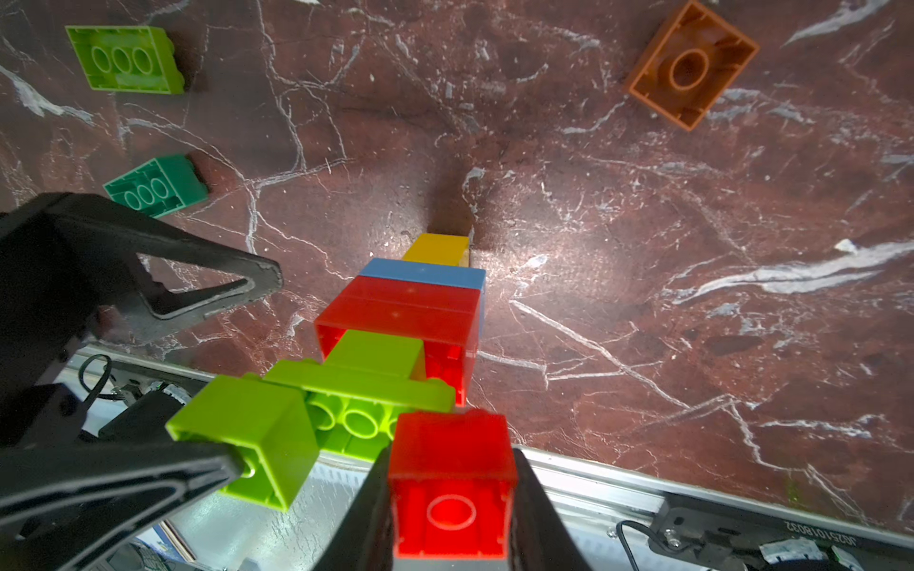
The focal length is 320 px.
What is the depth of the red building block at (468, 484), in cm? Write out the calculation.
True size ~ 3.1 cm
Edge pixels: (388, 484), (516, 484)
Size in the image = 516 - 388 = 128 px
Depth = focal length * true size / size in the image = 320 * 3.1 / 128 = 7.8 cm
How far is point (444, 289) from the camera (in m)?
0.151
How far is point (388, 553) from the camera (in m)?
0.079
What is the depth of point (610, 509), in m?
0.296
